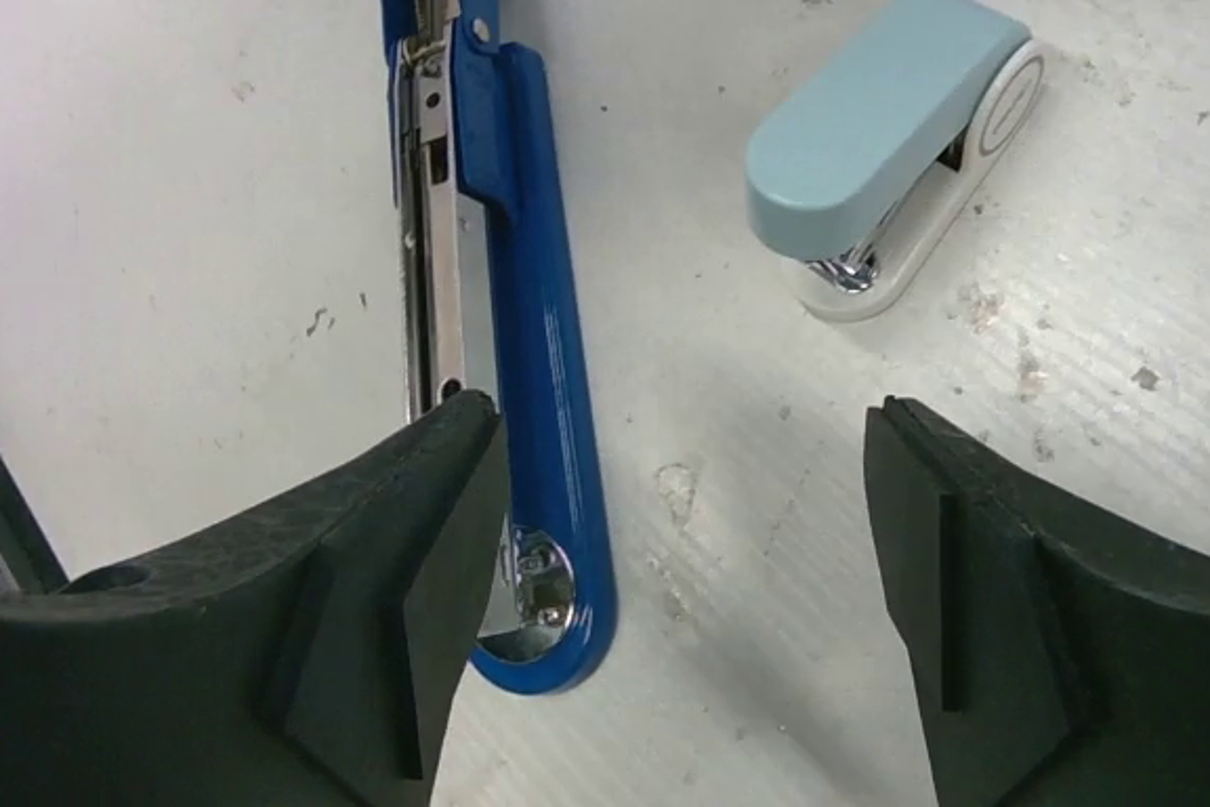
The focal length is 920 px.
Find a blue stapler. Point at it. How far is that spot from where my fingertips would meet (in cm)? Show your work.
Where the fingertips would meet: pixel (684, 413), depth ≈ 14.9 cm
Blue stapler: pixel (477, 181), depth ≈ 20.3 cm
Forward = object depth - fingertip depth = 20.3 - 14.9 = 5.4 cm
Right of the fingertips ≈ -4.7 cm
Down from the fingertips ≈ -4.5 cm
Distance = √(forward² + right² + down²) = √(5.4² + (-4.7)² + (-4.5)²) = 8.5 cm
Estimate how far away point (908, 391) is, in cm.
18.3
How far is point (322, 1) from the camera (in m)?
0.270
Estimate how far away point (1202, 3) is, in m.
0.177
